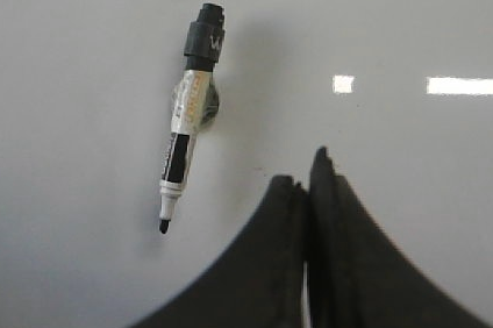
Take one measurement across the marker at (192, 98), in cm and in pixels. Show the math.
Real size ~ 13.8 cm
Edges: (161, 231), (214, 5)
Size in pixels = sqrt((214 - 161)**2 + (231 - 5)**2) = 232 px
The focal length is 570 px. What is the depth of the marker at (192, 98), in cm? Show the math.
Depth = focal length * real size / size in pixels = 570 * 13.8 / 232 = 33.9 cm
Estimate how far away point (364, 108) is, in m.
0.367
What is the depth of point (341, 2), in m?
0.372
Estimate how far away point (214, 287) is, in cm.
7.6
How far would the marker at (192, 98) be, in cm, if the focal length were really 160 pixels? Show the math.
Depth = focal length * real size / size in pixels = 160 * 13.8 / 232 = 9.5 cm
